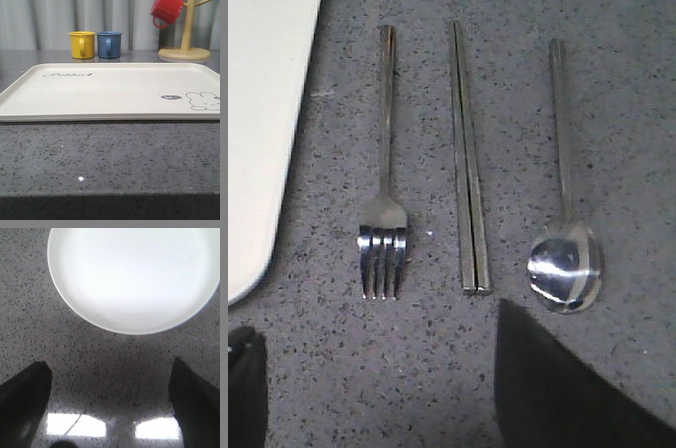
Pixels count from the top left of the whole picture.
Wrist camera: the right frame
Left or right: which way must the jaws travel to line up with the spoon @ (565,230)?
Right

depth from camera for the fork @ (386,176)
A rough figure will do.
About 32 cm

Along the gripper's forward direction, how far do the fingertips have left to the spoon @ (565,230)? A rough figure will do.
About 19 cm

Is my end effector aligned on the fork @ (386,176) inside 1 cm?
No

